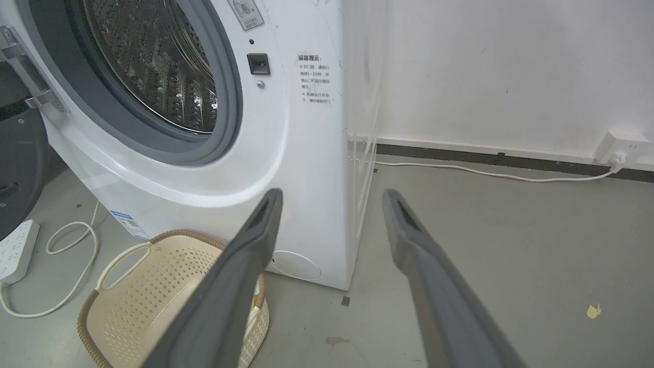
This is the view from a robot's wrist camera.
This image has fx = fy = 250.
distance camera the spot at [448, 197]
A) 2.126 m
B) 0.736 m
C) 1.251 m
B) 0.736 m
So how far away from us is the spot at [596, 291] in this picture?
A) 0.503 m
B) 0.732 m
A) 0.503 m
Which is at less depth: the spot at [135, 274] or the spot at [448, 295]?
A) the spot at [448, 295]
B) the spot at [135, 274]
A) the spot at [448, 295]
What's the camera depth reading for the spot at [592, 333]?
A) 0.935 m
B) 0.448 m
B) 0.448 m
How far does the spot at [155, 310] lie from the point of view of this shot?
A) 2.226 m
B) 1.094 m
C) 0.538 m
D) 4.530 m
C) 0.538 m
